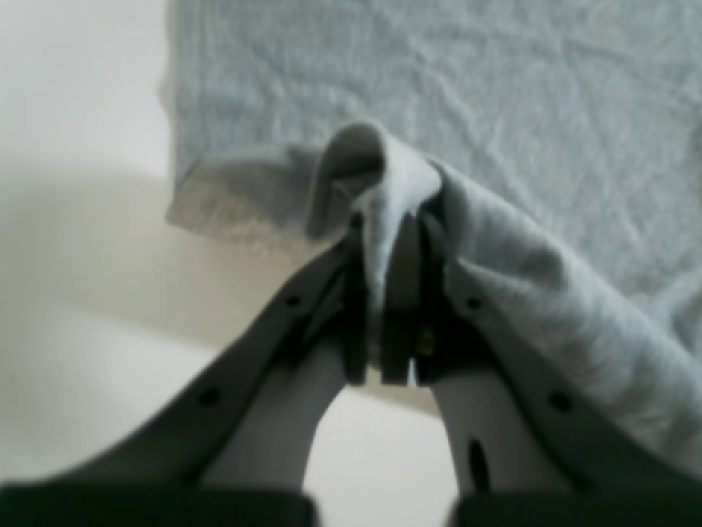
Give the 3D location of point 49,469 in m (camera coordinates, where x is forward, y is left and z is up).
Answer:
(0.191, 0.135, -0.093)

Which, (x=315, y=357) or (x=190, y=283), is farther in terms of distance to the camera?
(x=190, y=283)

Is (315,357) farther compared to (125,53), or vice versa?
(125,53)

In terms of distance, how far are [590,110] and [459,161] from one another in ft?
0.326

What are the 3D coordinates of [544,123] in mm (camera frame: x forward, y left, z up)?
(243, -121, 87)

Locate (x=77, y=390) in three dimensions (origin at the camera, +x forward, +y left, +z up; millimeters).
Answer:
(199, 127, -60)

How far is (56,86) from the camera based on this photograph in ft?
0.790

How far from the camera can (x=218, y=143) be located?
0.763ft

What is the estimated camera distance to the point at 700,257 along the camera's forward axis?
223mm

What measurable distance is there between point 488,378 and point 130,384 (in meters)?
0.186

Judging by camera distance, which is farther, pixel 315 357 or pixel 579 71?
pixel 579 71

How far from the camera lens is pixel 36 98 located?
0.784ft

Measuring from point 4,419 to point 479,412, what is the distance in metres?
0.224

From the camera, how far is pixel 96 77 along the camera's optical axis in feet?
0.795

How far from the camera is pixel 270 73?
0.805ft

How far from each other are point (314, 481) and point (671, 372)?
18.5cm

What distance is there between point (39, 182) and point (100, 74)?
2.78 inches

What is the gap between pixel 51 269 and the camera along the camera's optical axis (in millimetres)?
214

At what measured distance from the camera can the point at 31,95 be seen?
239 mm

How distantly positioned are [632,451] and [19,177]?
0.931 ft

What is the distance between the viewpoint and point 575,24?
0.875 feet
